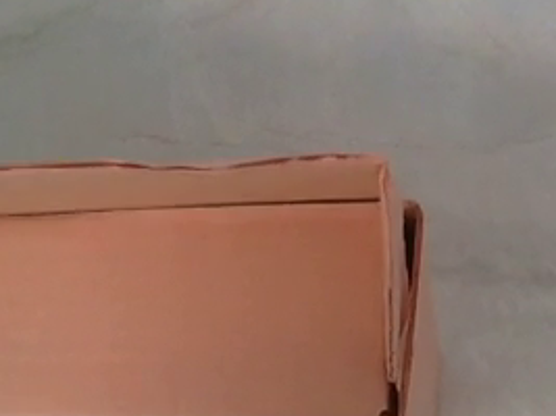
pixel x=430, y=163 depth (from camera): 10.1 in.
pixel x=65, y=55 range from camera: 12.1 in.
distance from camera to pixel x=486, y=161: 9.9 in.
distance camera to pixel x=246, y=288: 5.3 in.
pixel x=321, y=250 range from camera: 5.2 in.
depth of pixel x=286, y=373: 5.1 in.
